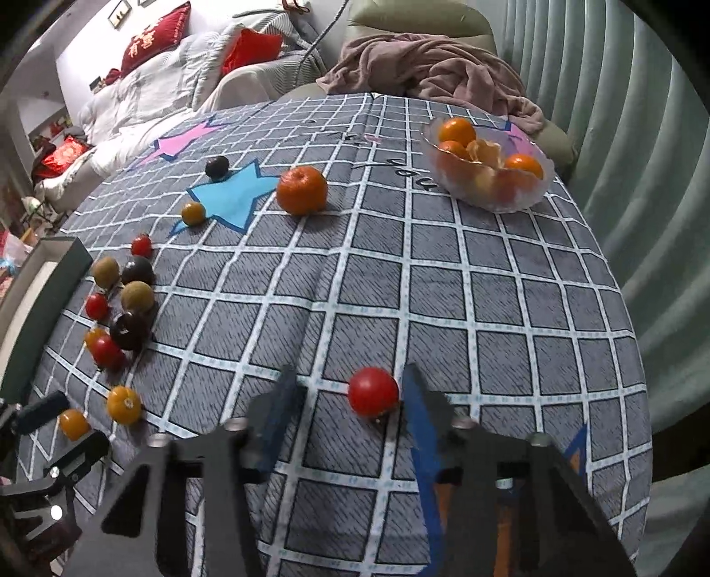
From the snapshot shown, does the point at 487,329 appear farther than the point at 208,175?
No

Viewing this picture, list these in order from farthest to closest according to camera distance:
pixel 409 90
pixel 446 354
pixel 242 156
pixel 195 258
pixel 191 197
pixel 409 90
pixel 242 156
pixel 191 197
pixel 195 258
pixel 446 354

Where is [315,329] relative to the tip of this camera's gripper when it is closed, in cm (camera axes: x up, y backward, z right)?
(2.2, -1.4, -1.8)

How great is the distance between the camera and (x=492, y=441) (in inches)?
2.55

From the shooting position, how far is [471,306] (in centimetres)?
14.9

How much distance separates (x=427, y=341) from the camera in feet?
0.45

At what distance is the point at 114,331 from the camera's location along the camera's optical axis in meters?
0.12

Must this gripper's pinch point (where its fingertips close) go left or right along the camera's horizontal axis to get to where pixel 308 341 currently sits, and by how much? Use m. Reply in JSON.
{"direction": "left", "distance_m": 0.022}

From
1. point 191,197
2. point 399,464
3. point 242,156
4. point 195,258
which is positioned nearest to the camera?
point 399,464

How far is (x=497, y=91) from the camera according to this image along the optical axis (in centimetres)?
54.6

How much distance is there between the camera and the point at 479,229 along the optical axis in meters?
0.19

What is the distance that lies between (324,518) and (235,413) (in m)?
0.07

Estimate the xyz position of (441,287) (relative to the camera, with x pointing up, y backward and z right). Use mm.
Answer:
(10, -158, 56)

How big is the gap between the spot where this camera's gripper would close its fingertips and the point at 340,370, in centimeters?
0.6

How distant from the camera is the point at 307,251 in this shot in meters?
0.18

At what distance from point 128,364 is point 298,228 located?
6.09 inches

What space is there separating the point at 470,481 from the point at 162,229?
0.929ft

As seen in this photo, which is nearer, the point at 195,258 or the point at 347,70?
the point at 195,258

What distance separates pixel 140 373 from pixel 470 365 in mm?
191

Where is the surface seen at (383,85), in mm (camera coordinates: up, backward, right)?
(684, -651, 111)

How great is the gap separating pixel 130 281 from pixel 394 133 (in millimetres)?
333

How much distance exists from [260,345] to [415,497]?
0.352 feet

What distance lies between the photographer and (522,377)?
12.1 centimetres

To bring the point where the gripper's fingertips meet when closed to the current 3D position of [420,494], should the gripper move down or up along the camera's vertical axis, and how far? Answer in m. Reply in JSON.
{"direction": "down", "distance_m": 0.046}

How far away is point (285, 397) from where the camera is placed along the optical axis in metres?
0.10

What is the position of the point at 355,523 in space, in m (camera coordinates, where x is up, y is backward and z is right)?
(-0.094, -0.088, 0.003)

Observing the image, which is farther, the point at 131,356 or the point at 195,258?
the point at 195,258
